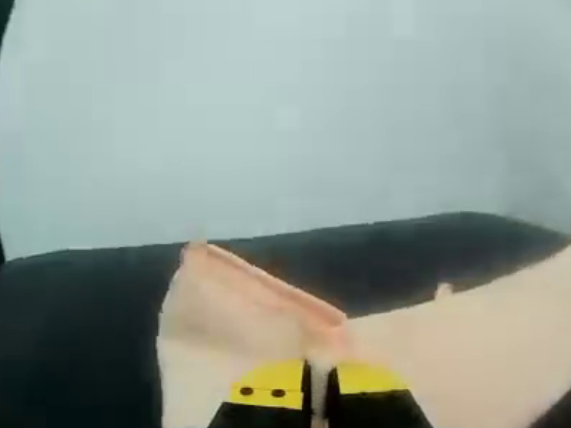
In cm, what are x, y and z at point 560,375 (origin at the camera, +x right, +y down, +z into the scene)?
(18.7, 11.4, 12.3)

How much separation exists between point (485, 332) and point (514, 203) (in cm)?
73.5

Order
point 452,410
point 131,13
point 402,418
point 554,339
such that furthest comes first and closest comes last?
point 131,13 > point 554,339 > point 452,410 > point 402,418

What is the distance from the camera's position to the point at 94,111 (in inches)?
19.56

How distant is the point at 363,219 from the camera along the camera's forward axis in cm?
64.0

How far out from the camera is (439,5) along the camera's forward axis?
0.552 metres

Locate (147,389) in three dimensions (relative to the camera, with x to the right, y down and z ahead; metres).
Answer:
(-0.107, 0.126, 0.180)

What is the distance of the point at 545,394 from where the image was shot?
11.5cm

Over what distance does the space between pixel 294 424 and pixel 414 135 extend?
0.665 meters

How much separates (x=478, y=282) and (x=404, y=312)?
11.8 cm

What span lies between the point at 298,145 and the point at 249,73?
0.173 m

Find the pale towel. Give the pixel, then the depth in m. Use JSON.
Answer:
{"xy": [495, 336], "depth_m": 0.186}

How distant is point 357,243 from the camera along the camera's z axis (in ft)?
1.616

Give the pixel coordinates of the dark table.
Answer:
(35,336)

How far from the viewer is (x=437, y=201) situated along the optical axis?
665 millimetres

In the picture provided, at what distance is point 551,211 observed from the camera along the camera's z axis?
74.9cm

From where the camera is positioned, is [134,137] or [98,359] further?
[134,137]

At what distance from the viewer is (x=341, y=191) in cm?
62.0
